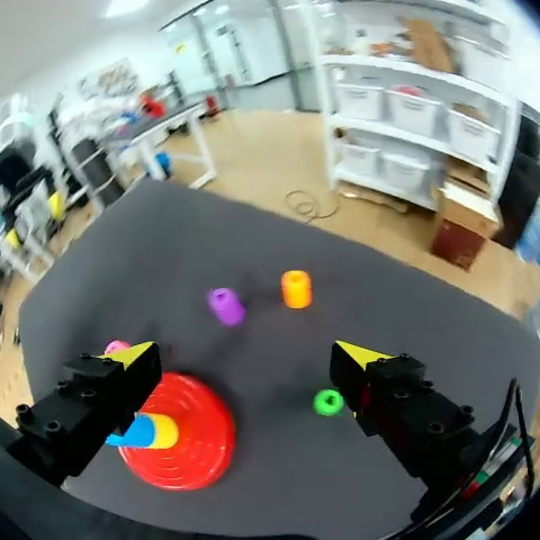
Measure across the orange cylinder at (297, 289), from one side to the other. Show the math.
Physical span: about 3.9 cm
Opposite edges: (282, 289), (311, 289)
Span in pixels = 311 - 282 = 29 px
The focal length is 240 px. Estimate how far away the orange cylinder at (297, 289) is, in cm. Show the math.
Distance from the camera = focal length * physical span / span in pixels = 240 * 3.9 / 29 = 32.3 cm
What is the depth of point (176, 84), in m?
2.995
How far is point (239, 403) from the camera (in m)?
0.264
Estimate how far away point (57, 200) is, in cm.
213.0
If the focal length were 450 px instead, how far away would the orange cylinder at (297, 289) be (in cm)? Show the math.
Distance from the camera = focal length * physical span / span in pixels = 450 * 3.9 / 29 = 60.5 cm
